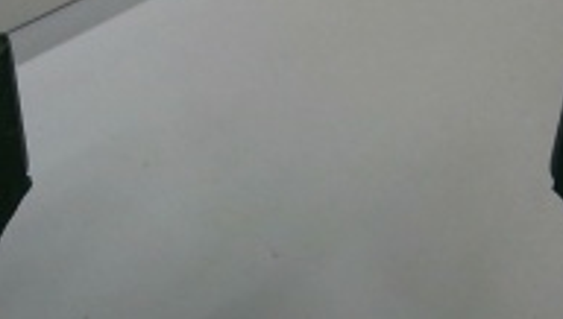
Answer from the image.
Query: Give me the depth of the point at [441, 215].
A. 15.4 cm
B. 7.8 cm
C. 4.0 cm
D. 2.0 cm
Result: A
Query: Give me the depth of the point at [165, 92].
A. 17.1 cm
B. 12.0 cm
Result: A
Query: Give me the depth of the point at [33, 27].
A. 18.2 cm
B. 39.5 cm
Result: A
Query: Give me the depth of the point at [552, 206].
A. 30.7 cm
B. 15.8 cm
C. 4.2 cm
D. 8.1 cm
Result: B
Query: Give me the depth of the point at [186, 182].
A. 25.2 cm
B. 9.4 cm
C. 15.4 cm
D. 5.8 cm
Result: C
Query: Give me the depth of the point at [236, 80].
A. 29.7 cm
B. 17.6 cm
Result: B
